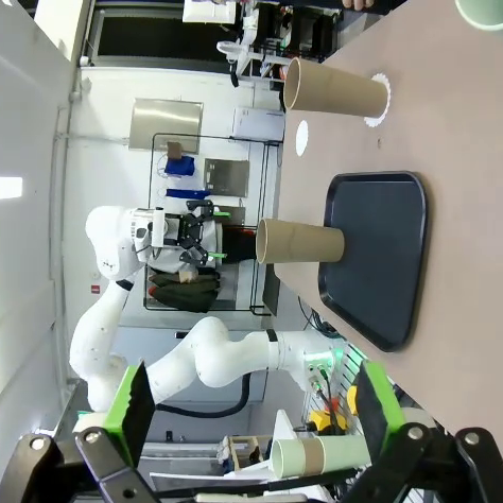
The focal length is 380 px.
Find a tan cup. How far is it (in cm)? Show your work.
Position in the image: (281, 241)
Endpoints: (256, 240), (343, 240)
Apparent size = 343 − 256 = 87 px
Real size ≈ 17.0 cm
Depth = focal length × real size ÷ apparent size = 380 × 17.0 ÷ 87 = 74.3 cm
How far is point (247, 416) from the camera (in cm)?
505.5
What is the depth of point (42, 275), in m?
3.648
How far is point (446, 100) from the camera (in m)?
0.414
